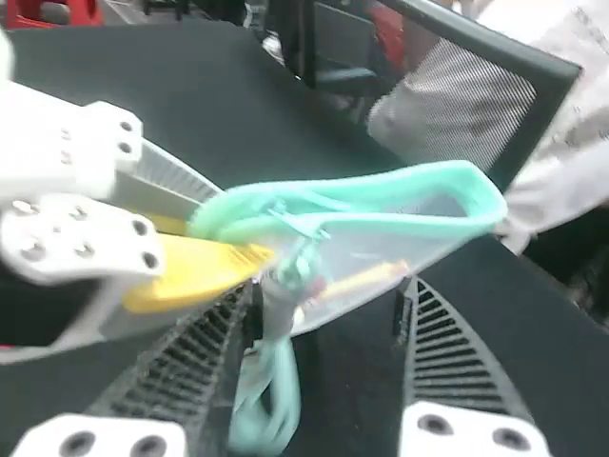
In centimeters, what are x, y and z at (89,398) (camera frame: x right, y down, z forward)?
(-13.8, 10.5, 26.6)

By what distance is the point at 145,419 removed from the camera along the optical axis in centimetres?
8.1

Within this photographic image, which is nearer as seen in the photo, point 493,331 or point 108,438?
point 108,438

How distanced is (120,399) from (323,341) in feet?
0.838

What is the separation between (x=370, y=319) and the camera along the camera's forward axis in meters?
0.354

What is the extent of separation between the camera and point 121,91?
0.473m

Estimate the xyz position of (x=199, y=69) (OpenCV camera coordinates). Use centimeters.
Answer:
(-14.2, -19.9, 53.9)

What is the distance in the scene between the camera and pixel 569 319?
0.400 m

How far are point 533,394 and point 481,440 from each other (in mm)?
315

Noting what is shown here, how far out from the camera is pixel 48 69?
471mm

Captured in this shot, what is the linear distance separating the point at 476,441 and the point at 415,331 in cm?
3.1

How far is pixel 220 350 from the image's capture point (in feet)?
0.328

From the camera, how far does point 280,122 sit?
501 millimetres

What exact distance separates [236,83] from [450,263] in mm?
336

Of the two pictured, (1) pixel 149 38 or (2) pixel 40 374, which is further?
(1) pixel 149 38

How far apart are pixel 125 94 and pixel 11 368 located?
31.0 cm

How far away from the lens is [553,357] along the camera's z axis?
1.205ft

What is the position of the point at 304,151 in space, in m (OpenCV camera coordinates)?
(-0.010, -0.085, 0.474)

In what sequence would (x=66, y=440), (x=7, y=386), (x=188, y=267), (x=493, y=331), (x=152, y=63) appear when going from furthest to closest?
(x=152, y=63)
(x=493, y=331)
(x=7, y=386)
(x=188, y=267)
(x=66, y=440)

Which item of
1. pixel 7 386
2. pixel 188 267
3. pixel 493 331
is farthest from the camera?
pixel 493 331

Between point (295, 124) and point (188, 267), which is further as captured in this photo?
point (295, 124)

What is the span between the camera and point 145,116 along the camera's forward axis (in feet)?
1.490
